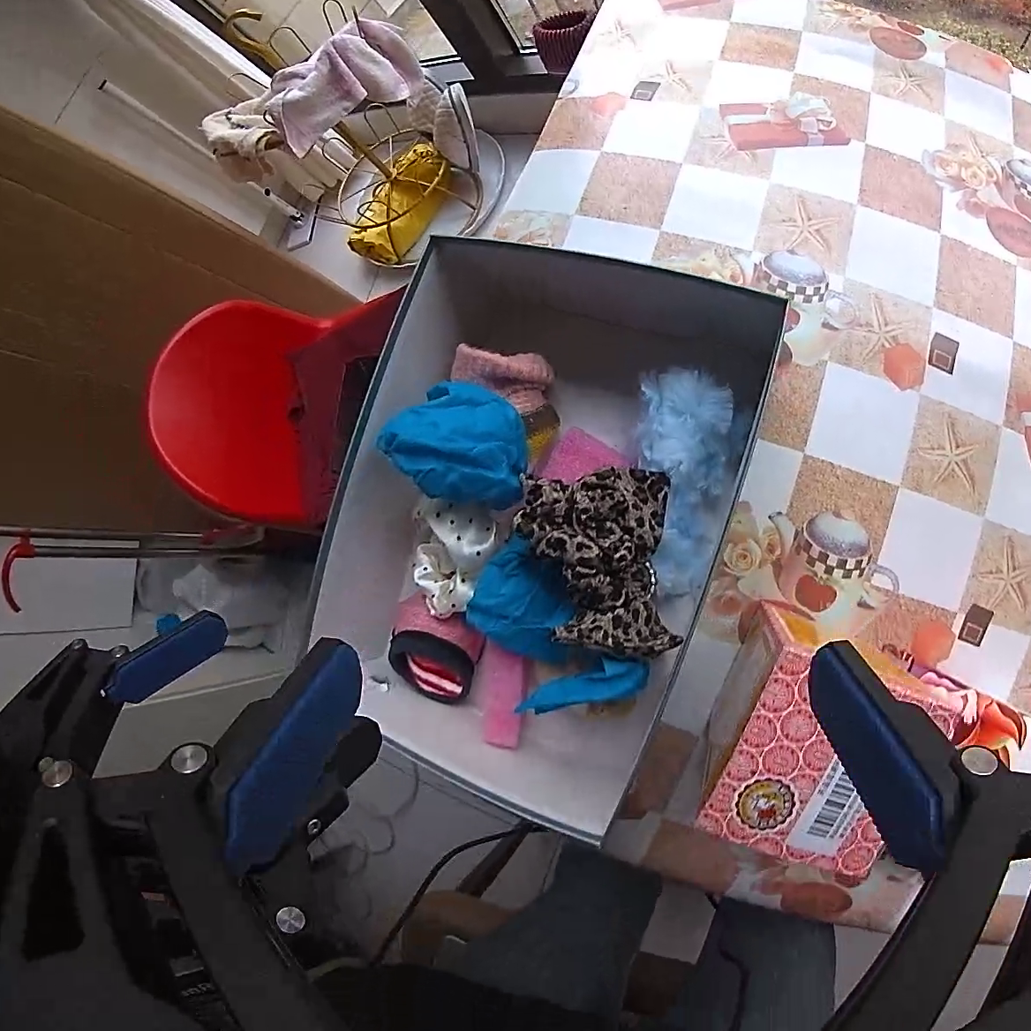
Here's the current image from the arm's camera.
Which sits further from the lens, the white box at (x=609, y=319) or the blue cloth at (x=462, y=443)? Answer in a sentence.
As for the blue cloth at (x=462, y=443) and the white box at (x=609, y=319), the farther away is the white box.
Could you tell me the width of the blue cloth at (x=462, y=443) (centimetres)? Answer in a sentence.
Side to side, the width of the blue cloth at (x=462, y=443) is about 8.0 centimetres.
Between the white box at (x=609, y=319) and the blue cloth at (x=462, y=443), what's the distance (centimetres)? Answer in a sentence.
The white box at (x=609, y=319) and the blue cloth at (x=462, y=443) are 14.3 centimetres apart.
